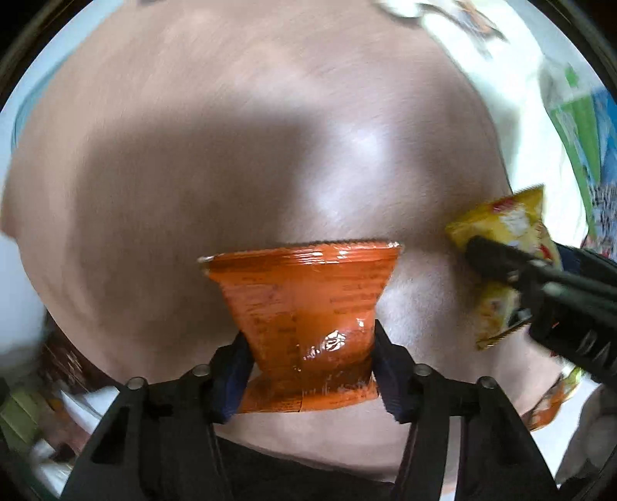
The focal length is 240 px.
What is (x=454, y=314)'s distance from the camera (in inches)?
4.77

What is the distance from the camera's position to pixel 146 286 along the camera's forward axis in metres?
0.100

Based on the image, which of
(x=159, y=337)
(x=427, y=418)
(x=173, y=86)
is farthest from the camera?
(x=159, y=337)

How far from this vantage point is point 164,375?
0.114 m

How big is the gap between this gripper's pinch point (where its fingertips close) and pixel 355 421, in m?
0.082

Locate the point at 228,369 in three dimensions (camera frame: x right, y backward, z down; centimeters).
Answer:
(-2.9, -7.5, 3.9)

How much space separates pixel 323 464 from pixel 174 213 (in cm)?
21.2

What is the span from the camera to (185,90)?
78mm

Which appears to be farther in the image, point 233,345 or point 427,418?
point 233,345

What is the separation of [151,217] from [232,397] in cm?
8.5

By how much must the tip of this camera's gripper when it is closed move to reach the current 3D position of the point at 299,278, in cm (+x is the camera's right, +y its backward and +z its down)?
(-0.3, 4.7, -2.9)

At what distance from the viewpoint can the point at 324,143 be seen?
9.4 cm

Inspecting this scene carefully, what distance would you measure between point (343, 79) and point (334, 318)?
108mm

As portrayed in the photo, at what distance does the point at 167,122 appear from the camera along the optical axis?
3.19 inches

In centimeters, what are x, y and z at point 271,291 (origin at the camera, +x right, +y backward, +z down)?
(-1.4, -8.3, 1.1)

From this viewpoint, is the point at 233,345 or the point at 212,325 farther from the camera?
the point at 212,325

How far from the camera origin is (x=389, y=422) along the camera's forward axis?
138mm

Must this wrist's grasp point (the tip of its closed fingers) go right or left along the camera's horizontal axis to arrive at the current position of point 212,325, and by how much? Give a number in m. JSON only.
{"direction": "left", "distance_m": 0.050}

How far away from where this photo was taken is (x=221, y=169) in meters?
0.090

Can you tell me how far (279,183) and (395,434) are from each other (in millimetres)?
194

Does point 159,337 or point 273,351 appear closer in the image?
point 273,351

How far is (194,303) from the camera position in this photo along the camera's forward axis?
0.107 m

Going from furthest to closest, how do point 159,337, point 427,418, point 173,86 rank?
point 159,337
point 173,86
point 427,418

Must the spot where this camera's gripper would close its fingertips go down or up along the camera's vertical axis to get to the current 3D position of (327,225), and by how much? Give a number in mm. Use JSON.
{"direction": "up", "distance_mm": 50}

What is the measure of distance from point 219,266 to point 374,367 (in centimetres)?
7.3

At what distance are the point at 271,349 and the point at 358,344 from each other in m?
0.034

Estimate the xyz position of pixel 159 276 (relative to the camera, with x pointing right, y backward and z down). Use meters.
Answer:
(-0.074, -0.100, 0.007)
